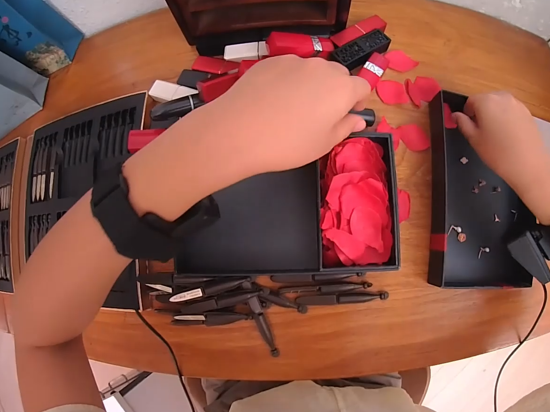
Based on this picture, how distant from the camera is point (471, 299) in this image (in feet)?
0.82

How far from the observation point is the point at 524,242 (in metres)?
0.19

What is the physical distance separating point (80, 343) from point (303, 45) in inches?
14.01

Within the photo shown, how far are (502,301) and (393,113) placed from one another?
25.5cm

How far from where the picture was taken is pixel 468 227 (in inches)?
10.14

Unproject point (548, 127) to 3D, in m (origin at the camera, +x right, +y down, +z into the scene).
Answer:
(0.361, -0.121, 0.247)

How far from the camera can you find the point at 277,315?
0.27 meters

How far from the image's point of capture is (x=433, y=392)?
858 millimetres

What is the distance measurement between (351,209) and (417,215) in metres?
0.08

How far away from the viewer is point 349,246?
23.6 cm

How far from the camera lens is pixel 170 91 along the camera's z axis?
0.964ft

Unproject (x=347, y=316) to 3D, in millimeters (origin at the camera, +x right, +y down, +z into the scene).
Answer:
(71, 108, 262)

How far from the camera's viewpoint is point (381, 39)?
0.27 metres

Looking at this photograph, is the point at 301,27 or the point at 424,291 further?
the point at 301,27

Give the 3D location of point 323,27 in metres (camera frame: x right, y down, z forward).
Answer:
(0.050, -0.207, 0.282)

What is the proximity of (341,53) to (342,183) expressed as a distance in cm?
15.2

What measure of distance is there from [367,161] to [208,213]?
14.6 centimetres

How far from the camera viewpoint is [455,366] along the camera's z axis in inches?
33.02

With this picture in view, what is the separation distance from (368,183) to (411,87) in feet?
0.48
